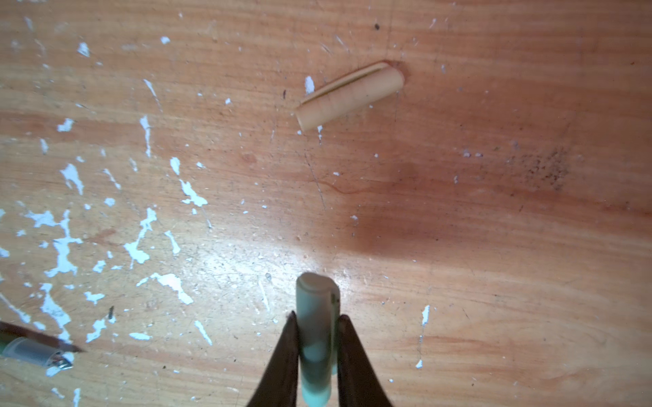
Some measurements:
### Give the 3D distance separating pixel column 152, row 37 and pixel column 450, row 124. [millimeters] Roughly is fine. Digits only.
176

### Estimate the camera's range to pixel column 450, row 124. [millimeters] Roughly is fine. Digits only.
128

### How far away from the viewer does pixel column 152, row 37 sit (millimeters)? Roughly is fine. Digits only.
131

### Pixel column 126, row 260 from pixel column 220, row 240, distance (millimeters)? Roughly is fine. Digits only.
68

